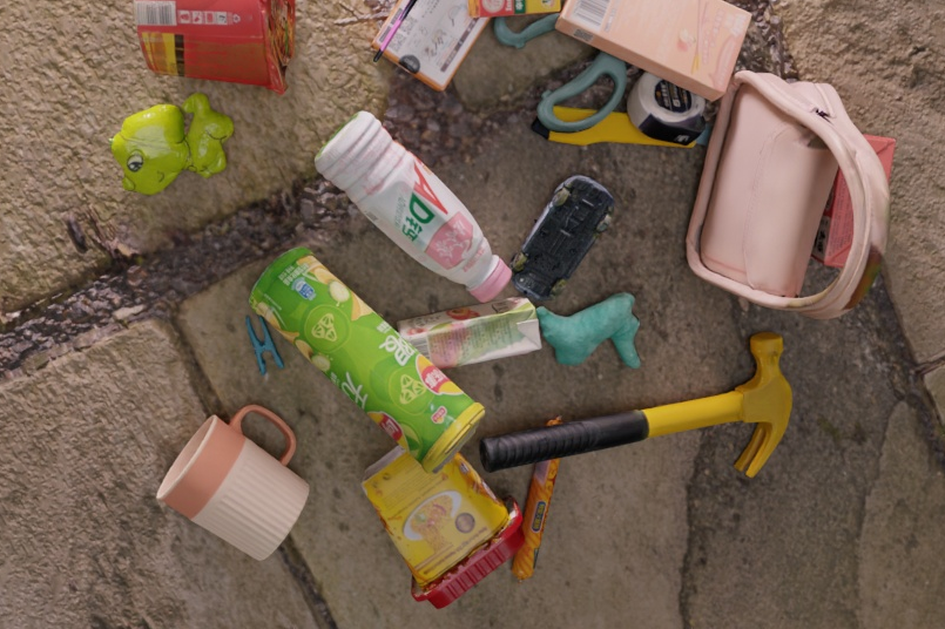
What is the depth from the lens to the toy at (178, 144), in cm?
92.6
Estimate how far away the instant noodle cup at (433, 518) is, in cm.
95.0
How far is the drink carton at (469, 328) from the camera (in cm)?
96.0
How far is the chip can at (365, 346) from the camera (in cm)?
90.7
